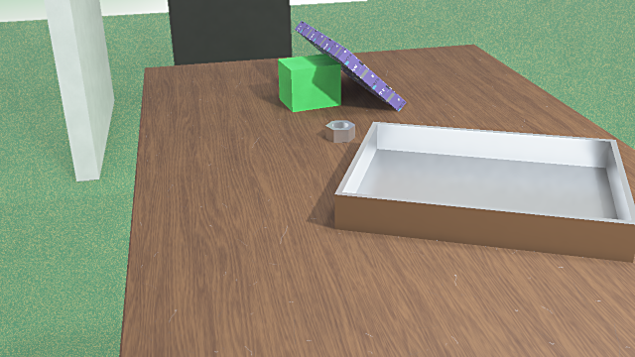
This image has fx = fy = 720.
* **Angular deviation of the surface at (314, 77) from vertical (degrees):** 0
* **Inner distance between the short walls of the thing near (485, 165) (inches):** 10.0
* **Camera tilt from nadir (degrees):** 65
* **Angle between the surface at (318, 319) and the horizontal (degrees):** 0
